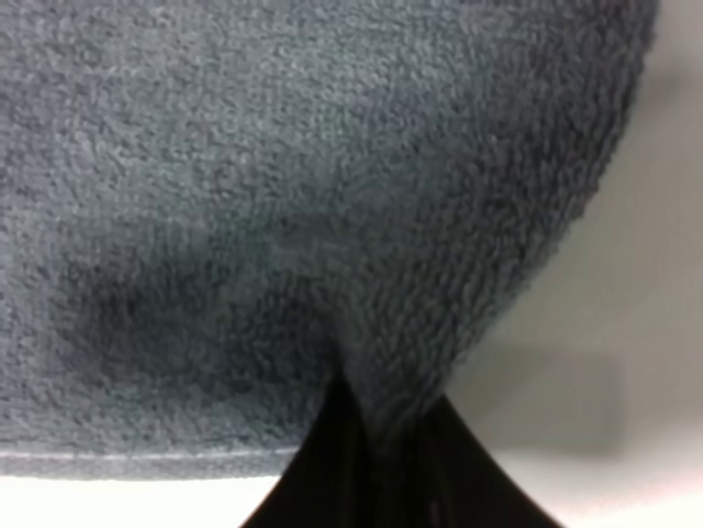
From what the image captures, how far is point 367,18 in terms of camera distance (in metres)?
0.111

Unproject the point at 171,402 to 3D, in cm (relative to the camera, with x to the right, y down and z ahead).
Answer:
(-3.2, 2.5, 11.9)

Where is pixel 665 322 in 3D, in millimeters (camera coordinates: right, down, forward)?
(52, 10, 111)

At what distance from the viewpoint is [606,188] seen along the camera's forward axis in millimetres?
109

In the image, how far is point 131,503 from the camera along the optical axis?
129mm

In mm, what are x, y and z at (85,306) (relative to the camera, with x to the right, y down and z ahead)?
(-46, 8, 118)

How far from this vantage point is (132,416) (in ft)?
0.391

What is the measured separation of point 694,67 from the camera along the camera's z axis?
0.103 m

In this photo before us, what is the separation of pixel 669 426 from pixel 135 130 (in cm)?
10.4

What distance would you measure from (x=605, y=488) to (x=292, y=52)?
0.304ft

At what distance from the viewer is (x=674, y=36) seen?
10.3 cm

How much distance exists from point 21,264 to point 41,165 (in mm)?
18

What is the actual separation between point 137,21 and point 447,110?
0.177ft

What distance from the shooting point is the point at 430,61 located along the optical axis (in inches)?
4.33

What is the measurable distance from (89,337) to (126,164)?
31 mm

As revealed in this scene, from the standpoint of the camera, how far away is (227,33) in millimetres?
112

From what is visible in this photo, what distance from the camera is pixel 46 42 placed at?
113mm

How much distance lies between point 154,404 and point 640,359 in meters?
0.084
